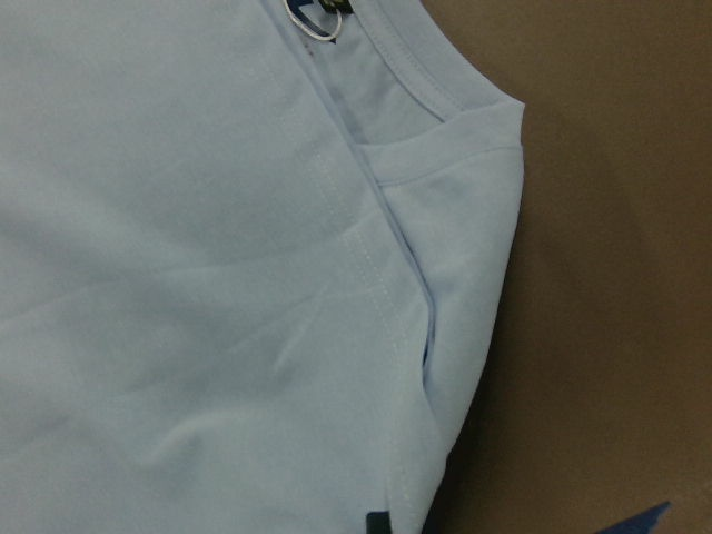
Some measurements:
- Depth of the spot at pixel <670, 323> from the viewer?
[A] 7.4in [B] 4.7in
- A
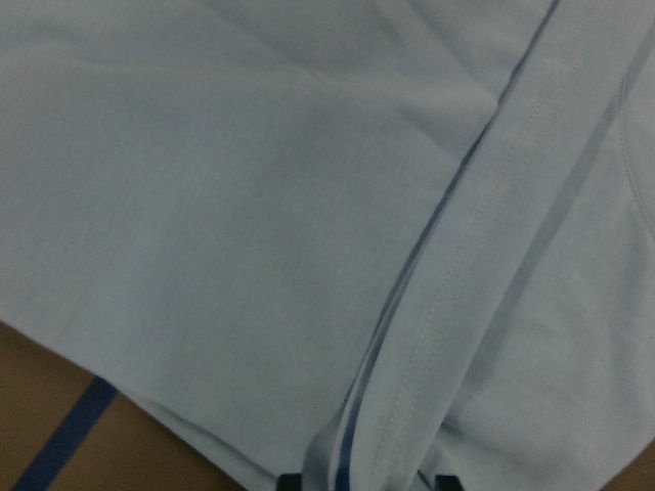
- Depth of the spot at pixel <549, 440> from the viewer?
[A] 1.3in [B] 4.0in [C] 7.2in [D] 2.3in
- C
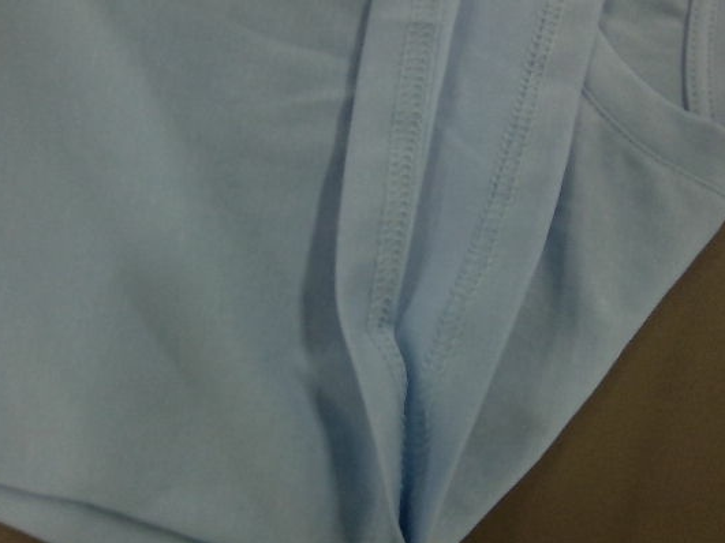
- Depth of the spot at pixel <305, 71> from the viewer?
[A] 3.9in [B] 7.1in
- B
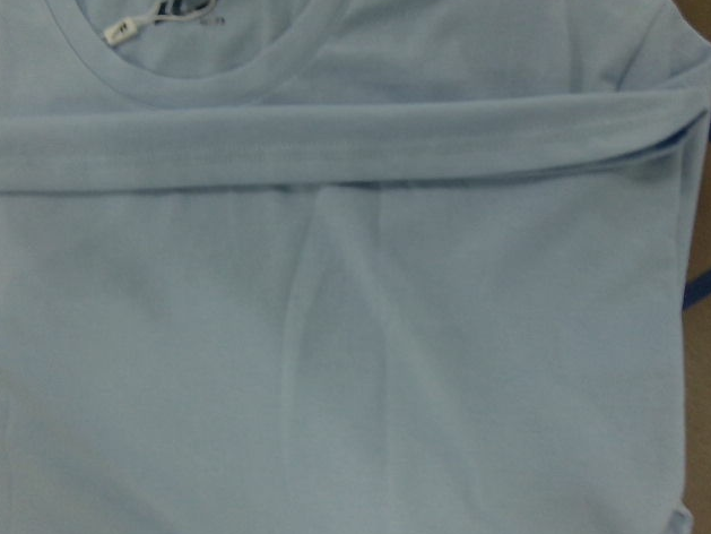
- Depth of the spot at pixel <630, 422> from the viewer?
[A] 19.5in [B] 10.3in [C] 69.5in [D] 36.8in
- B
